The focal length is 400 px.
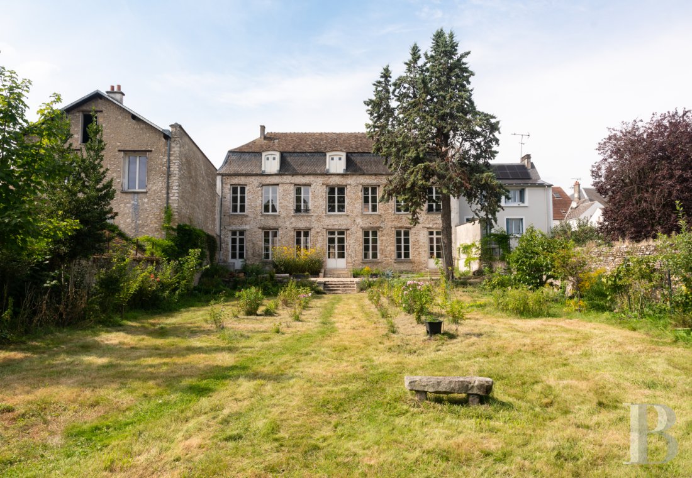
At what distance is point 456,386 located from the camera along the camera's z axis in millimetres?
4195

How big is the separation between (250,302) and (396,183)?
887cm

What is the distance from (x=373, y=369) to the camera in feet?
18.0

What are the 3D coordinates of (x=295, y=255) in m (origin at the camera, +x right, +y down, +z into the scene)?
(-2.59, 0.83, 20.89)

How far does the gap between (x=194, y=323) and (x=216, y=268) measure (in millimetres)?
9024

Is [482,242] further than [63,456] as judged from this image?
Yes

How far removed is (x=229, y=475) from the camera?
9.50 ft

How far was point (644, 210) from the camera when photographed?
55.7ft

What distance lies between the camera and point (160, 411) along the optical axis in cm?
403

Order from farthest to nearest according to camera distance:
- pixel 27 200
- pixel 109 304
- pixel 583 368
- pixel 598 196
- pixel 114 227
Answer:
pixel 598 196, pixel 114 227, pixel 109 304, pixel 27 200, pixel 583 368

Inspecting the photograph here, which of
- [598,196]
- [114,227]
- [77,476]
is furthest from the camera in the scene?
[598,196]

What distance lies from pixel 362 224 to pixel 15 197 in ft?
56.0

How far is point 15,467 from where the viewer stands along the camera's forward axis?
9.71 feet

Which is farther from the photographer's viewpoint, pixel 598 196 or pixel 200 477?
pixel 598 196

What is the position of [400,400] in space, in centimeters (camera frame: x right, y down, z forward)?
(59, 174, 434)

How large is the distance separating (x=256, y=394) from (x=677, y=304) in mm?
8105

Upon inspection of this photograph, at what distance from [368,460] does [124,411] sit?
2.58 meters

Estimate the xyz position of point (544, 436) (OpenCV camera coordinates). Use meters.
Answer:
(1.73, 1.72, 3.51)

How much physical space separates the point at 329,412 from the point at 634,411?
9.64ft

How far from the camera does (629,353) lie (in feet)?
19.9

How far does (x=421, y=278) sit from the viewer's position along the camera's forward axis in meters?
17.9

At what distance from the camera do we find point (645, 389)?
4.62 m

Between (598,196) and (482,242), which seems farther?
(598,196)
